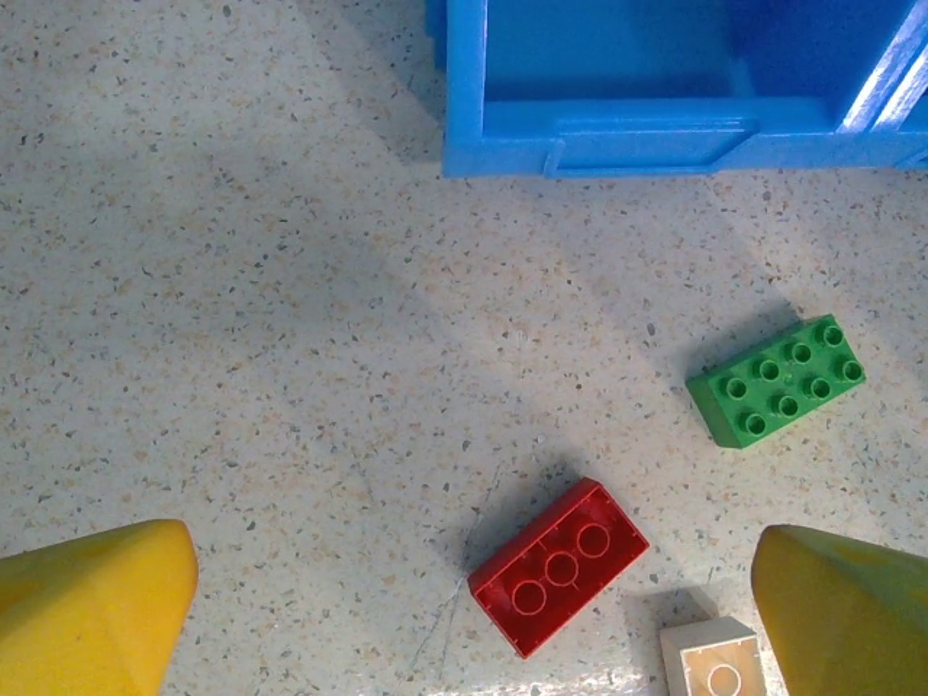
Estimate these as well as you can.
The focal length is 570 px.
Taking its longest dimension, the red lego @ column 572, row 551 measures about 63 mm.
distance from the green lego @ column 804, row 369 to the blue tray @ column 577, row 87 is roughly 155 mm
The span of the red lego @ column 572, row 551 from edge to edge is 34 mm.
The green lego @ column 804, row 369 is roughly 32 mm across.
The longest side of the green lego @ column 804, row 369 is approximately 66 mm.
